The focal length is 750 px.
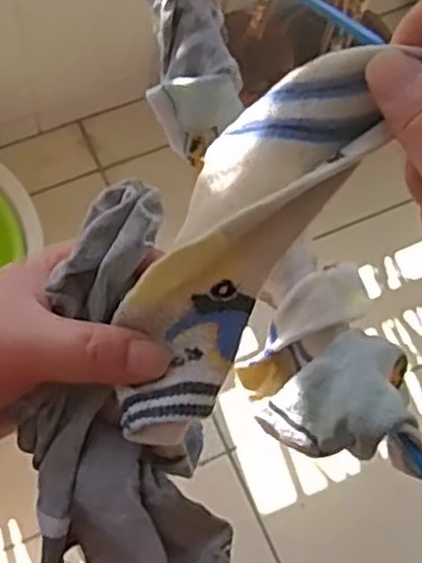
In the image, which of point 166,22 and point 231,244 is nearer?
point 231,244

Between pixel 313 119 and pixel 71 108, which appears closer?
pixel 313 119

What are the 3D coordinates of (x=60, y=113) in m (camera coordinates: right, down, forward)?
(-0.305, -0.342, 1.482)

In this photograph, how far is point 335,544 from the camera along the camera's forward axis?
135.7 cm

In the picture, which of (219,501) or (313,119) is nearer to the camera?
(313,119)

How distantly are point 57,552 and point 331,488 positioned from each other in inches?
45.38

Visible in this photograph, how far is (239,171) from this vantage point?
0.880 feet

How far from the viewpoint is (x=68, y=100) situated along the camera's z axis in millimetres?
1463

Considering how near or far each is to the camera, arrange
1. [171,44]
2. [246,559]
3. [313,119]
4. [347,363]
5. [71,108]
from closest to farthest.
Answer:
[313,119]
[347,363]
[171,44]
[246,559]
[71,108]

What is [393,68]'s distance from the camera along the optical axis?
246 mm

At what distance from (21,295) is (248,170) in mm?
98

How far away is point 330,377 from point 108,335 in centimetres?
15.1

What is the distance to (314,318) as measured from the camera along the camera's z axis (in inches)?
15.11

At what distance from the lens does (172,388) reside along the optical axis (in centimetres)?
26.8

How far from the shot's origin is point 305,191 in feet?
0.857

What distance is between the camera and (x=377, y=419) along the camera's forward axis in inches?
14.41

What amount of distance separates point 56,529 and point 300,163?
0.535 feet

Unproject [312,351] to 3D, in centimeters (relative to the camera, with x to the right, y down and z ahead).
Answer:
(5.1, 3.5, 39.5)

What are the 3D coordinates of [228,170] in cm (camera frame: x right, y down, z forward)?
(0.6, -4.0, 26.9)

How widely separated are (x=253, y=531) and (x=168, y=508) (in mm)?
1140

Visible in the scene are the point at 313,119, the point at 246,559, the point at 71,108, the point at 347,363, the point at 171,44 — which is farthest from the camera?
the point at 71,108

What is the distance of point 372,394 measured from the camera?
372 mm

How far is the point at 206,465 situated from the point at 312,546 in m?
0.225
